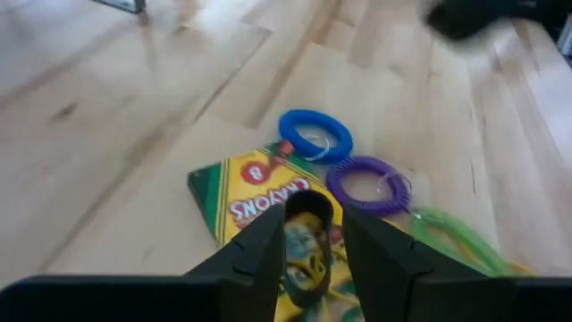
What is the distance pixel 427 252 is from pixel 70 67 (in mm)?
288

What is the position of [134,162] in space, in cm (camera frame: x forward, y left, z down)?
(18.1, 9.6, -0.1)

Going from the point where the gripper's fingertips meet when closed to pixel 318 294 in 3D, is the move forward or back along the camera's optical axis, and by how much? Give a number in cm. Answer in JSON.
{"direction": "forward", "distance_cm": 2.1}

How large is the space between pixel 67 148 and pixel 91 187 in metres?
0.040

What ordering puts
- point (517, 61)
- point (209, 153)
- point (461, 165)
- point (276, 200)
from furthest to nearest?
point (517, 61), point (461, 165), point (209, 153), point (276, 200)

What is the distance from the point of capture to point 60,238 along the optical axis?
0.460 feet

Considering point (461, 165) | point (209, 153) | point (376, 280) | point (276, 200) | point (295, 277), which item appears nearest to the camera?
point (376, 280)

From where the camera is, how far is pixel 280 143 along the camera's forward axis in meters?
0.196

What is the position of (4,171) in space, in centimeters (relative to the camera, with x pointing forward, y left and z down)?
(16.3, 16.2, 0.4)

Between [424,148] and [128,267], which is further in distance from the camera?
[424,148]

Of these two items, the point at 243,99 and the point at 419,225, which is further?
the point at 243,99

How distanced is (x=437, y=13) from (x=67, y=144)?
22.1 centimetres

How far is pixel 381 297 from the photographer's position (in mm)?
74

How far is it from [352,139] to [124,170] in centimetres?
15.3

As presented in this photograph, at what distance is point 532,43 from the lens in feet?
1.338

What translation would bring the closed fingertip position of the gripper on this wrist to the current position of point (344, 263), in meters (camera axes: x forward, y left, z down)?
(0.041, -0.019, 0.033)

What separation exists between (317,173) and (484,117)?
0.618ft

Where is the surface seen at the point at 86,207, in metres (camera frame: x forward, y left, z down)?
(0.154, 0.108, 0.023)

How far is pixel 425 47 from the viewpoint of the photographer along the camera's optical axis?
1.136ft

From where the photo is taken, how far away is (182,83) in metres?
0.240

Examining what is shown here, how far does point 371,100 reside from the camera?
260mm

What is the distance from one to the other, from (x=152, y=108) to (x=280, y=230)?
0.574 feet

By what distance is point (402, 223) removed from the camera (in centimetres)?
17.5

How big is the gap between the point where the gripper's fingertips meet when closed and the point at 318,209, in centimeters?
4.0

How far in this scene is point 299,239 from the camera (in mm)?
138

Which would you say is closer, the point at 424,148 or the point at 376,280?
the point at 376,280

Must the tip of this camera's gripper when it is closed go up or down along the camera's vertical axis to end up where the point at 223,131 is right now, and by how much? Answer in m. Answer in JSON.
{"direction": "up", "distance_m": 0.042}
